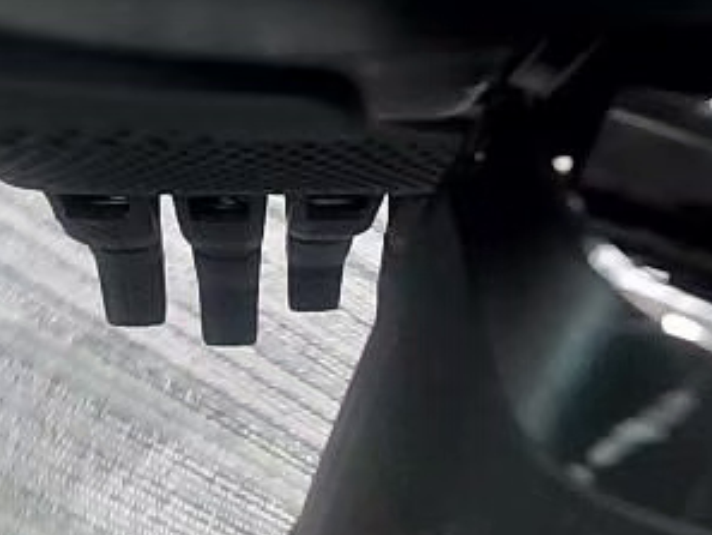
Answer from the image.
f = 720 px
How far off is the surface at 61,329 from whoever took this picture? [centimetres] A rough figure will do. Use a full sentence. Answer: The distance between the lens and the surface at 61,329 is 29 cm.
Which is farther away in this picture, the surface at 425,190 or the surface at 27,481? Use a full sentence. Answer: Between the surface at 425,190 and the surface at 27,481, the object deeper in the scene is the surface at 27,481.
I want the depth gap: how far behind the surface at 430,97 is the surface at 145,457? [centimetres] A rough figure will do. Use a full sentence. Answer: The front-to-back separation from the surface at 430,97 back to the surface at 145,457 is 22 cm.
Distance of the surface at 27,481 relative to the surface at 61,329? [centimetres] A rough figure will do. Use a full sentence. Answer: The distance separating the surface at 61,329 and the surface at 27,481 is roughly 6 cm.
